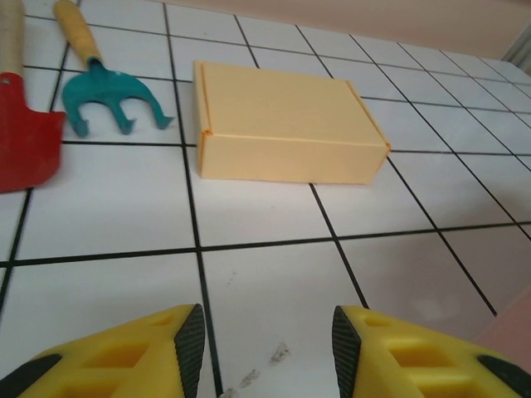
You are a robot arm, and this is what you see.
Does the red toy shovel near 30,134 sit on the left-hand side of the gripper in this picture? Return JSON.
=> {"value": true}
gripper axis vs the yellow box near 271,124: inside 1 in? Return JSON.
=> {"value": true}
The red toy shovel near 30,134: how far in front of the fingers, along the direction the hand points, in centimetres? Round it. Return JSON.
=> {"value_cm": 15}
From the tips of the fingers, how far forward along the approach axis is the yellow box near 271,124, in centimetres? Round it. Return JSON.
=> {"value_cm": 17}
